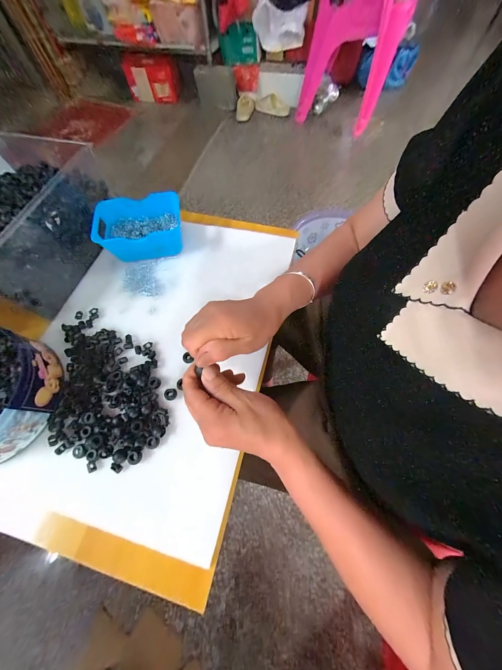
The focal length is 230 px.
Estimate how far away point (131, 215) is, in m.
0.406
